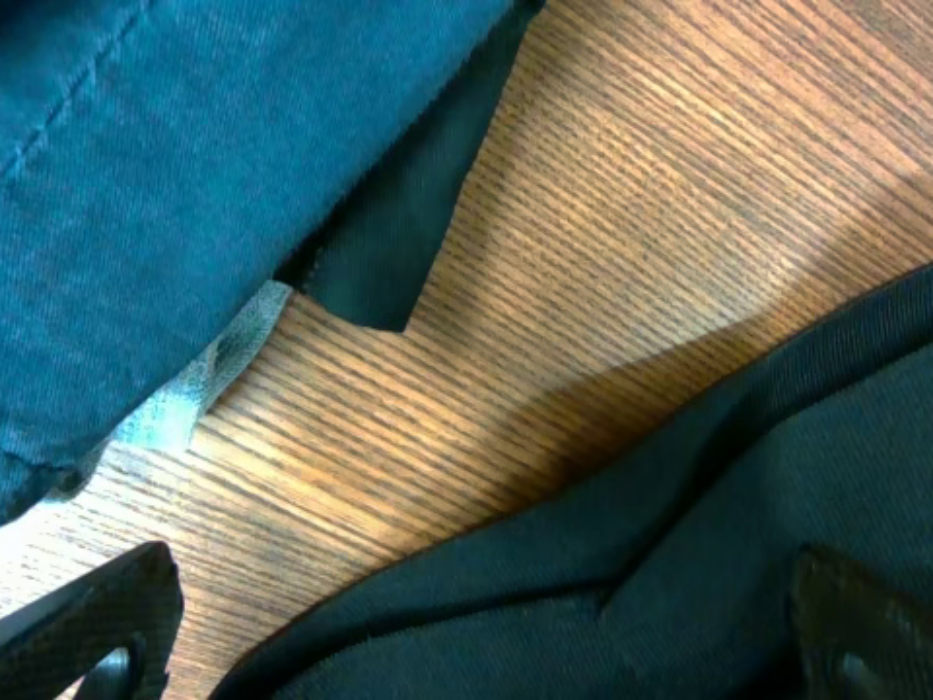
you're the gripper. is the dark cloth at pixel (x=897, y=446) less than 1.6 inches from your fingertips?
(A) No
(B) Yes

(A)

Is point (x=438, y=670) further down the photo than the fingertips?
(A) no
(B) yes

(B)

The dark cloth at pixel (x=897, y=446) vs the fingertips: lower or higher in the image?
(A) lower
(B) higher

(B)

